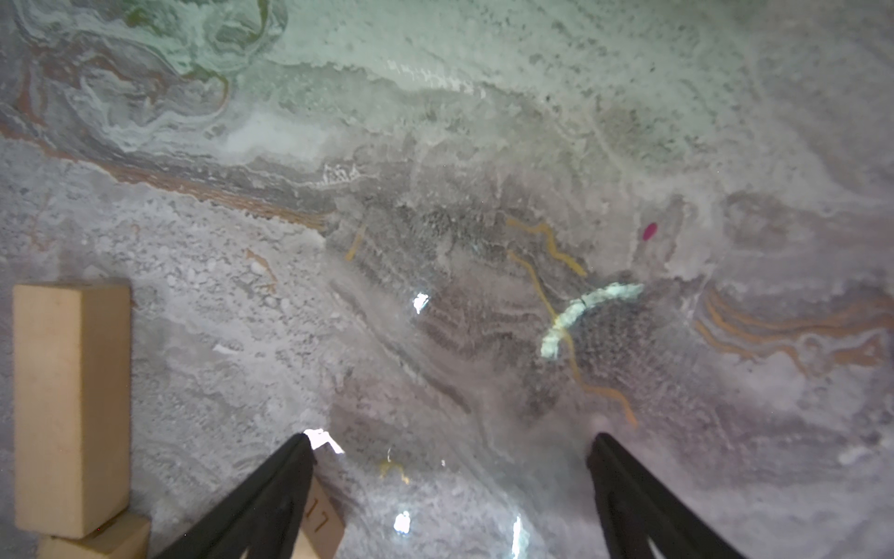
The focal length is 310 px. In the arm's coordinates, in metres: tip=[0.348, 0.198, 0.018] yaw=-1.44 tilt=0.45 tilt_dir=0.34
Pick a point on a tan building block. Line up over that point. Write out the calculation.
Tan building block: pixel (91, 336)
Where the gripper would land: (450, 441)
Error right in the image ≈ -0.112 m
Error up in the image ≈ 0.031 m
Image right, in the arm's axes = (cos(yaw), sin(yaw)) = (cos(-1.44), sin(-1.44)) = (0.130, -0.991)
Image up, in the arm's axes = (-sin(yaw), cos(yaw)) = (0.991, 0.130)
Move = error right * image right + error up * image up = -0.112 * (0.130, -0.991) + 0.031 * (0.991, 0.130) = (0.016, 0.115) m
New position = tip + move = (0.348, 0.198) + (0.016, 0.115) = (0.364, 0.313) m
Length of the move = sqrt(0.016^2 + 0.115^2) = 0.116 m
Lined up before the move (within 0.02 m)? 0.116 >= 0.02, so no
